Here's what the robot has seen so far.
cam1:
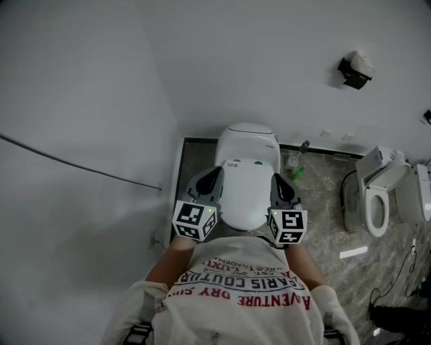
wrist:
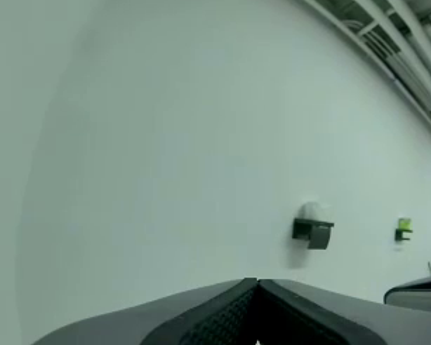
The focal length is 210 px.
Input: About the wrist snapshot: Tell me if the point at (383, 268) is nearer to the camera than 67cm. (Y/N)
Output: N
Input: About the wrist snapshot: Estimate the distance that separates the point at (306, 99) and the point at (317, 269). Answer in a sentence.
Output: The direct distance between the point at (306, 99) and the point at (317, 269) works out to 89.5cm.
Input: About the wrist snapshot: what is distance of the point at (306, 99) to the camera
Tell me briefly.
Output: The depth of the point at (306, 99) is 102.1cm.
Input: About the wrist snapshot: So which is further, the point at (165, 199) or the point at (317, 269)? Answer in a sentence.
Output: Of the point at (165, 199) and the point at (317, 269), the one with the larger depth is the point at (317, 269).
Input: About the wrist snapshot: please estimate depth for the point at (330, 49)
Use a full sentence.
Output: The camera's distance to the point at (330, 49) comes out to 116.8cm.
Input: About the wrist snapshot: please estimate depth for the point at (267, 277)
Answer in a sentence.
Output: Along the camera's viewing axis, the point at (267, 277) is 83.1cm out.
